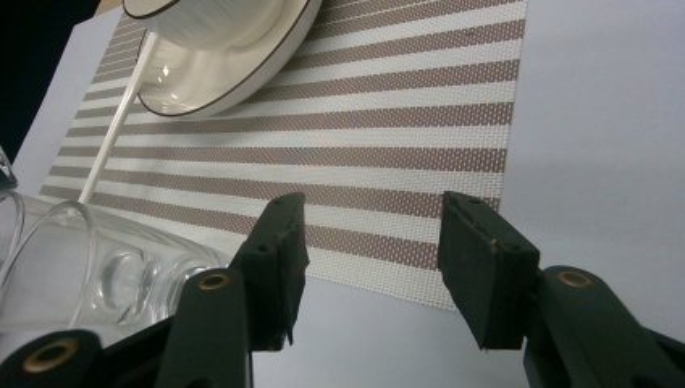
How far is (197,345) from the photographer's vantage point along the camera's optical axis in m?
0.05

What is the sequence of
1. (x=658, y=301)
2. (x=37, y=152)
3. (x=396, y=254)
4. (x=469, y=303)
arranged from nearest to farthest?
(x=469, y=303) → (x=658, y=301) → (x=396, y=254) → (x=37, y=152)

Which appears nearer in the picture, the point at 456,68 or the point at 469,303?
the point at 469,303

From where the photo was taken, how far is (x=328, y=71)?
0.717 ft

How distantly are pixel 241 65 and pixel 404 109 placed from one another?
13.6 centimetres

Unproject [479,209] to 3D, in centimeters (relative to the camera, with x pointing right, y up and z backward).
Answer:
(3.4, -0.4, -8.8)

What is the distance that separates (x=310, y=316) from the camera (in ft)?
0.56

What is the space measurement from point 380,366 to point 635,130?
0.443ft

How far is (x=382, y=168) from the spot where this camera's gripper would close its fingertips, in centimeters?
6.9

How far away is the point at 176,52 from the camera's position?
27.9cm

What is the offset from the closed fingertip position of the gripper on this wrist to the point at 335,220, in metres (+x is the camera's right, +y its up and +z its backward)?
(-0.012, -0.007, -0.069)

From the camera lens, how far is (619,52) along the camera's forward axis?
141 mm

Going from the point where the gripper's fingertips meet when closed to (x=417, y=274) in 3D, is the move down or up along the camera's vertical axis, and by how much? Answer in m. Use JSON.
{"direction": "down", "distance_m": 0.028}

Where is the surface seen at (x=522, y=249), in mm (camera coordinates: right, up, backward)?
(35, -11, -68)

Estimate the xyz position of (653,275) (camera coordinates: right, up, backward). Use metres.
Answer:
(0.102, -0.026, -0.114)

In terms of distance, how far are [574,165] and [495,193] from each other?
30 millimetres

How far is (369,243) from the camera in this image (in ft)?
0.55

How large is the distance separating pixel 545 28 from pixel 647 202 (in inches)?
3.50

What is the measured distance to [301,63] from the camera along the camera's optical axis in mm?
234

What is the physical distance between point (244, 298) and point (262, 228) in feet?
0.07

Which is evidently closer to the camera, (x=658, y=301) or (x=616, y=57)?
(x=658, y=301)

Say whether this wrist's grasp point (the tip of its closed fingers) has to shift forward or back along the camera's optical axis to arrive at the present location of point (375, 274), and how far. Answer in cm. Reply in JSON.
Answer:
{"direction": "forward", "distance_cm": 4.9}

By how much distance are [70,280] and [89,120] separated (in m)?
0.26

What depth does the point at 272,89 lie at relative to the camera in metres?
0.24

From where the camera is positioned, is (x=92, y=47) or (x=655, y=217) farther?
(x=92, y=47)

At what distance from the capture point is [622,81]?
137 mm

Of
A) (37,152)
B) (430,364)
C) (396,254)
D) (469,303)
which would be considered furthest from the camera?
(37,152)
